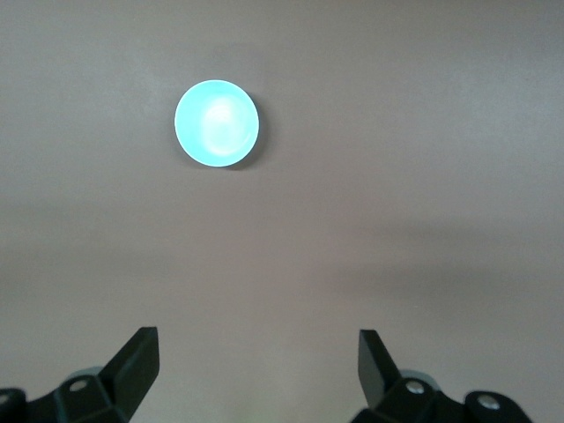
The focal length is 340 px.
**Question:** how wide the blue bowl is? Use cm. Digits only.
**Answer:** 11.9

